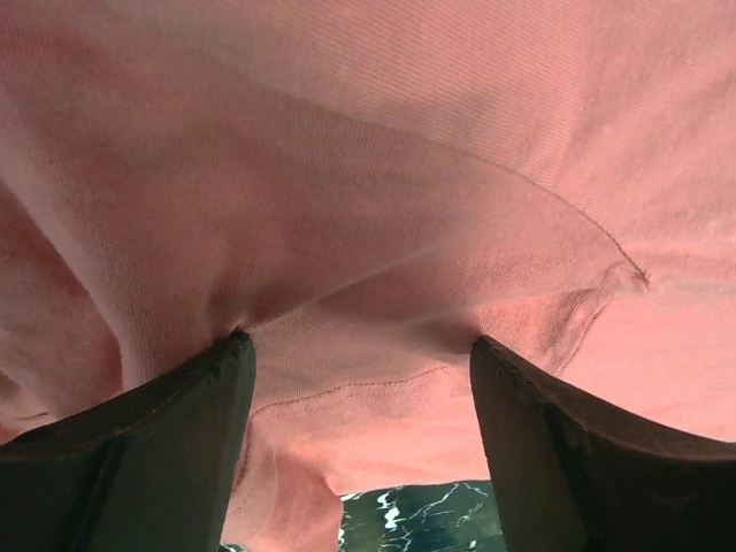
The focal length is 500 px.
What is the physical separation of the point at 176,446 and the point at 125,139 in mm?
62

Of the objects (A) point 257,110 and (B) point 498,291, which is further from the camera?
(B) point 498,291

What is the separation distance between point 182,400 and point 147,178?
4.9 centimetres

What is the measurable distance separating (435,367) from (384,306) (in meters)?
0.044

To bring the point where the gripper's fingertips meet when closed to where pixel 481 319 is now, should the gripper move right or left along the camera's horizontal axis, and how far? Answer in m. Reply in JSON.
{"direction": "right", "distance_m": 0.040}

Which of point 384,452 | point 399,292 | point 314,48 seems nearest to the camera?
point 314,48

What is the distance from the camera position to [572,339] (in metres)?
0.181

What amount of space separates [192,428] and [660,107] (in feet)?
0.443

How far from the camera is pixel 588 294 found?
0.170 m

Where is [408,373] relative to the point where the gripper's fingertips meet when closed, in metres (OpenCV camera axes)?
(0.017, 0.015, 0.025)

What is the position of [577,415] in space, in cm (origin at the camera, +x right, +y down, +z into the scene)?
(3.6, 2.4, 8.3)

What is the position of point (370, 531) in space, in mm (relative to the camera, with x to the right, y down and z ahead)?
(2, 152, 291)

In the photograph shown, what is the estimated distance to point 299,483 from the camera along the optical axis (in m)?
0.206

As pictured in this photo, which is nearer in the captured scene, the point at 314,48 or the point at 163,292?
the point at 314,48

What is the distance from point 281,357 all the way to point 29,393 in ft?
0.232

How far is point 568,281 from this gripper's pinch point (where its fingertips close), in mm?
68

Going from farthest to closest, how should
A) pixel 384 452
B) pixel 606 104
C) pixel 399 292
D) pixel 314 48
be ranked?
1. pixel 384 452
2. pixel 399 292
3. pixel 606 104
4. pixel 314 48

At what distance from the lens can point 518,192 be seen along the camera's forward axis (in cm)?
13.0

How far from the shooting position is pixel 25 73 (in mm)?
88

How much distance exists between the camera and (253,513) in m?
0.194

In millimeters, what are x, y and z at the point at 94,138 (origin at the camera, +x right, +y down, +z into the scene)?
(-54, -27, 98)

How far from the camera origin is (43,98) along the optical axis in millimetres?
91

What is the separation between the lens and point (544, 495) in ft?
0.286

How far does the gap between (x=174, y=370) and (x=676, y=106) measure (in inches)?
5.48

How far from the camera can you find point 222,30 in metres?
0.092

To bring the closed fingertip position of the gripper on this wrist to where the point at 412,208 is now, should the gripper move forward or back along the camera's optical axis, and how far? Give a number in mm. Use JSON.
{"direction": "back", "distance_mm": 24}

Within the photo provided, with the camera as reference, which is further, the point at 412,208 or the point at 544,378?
the point at 412,208
